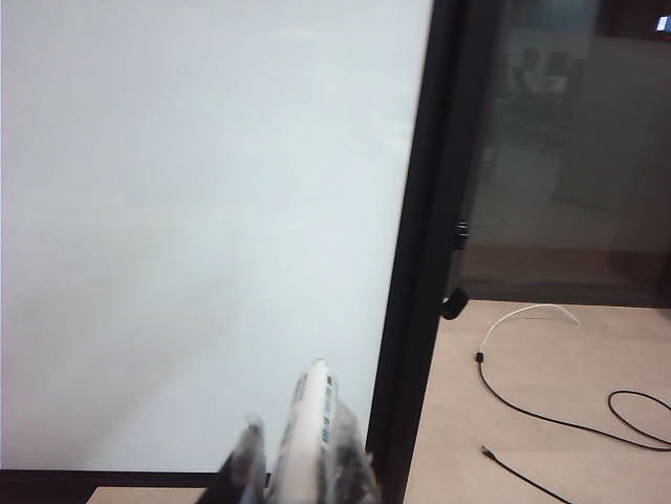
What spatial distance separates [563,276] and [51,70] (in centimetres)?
224.4

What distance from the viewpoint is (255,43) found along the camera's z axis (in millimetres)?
266

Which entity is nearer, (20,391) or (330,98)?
(330,98)

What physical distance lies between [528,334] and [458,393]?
0.578 meters

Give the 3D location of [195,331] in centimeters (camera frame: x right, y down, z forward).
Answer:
(-10.1, 5.6, 33.2)

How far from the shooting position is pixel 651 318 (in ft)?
7.268

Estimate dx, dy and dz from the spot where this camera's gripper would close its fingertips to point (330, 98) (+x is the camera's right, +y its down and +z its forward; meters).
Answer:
(0.003, -0.126, 0.184)

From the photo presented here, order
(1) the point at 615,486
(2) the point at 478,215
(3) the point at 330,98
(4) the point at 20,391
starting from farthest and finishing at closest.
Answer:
(2) the point at 478,215
(1) the point at 615,486
(4) the point at 20,391
(3) the point at 330,98

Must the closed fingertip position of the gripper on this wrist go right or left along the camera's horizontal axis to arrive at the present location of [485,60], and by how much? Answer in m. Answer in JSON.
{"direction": "right", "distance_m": 0.088}

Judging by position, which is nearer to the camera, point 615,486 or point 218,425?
point 218,425

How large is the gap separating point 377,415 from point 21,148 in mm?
301

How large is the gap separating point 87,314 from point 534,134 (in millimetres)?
1898

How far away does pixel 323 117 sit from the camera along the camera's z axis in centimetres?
28.4

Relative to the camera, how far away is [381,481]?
1.303 feet

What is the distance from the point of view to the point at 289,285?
0.325 metres

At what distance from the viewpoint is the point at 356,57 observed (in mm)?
272

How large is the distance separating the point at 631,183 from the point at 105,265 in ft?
7.201

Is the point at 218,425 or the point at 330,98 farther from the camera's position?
the point at 218,425

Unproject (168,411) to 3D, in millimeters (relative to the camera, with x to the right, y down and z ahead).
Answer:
(-128, 118, 354)

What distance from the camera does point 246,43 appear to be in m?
0.265

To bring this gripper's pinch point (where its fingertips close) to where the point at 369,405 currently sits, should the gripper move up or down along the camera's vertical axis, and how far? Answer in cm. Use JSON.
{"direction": "down", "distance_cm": 8.3}

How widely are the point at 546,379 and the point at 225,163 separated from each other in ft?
5.494

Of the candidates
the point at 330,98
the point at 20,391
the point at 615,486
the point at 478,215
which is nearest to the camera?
the point at 330,98

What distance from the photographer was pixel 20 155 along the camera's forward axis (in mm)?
280

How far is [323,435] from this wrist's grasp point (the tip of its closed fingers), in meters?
0.006

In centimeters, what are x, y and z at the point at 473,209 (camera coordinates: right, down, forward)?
(55.5, -17.2, 200.9)

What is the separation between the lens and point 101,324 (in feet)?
1.061
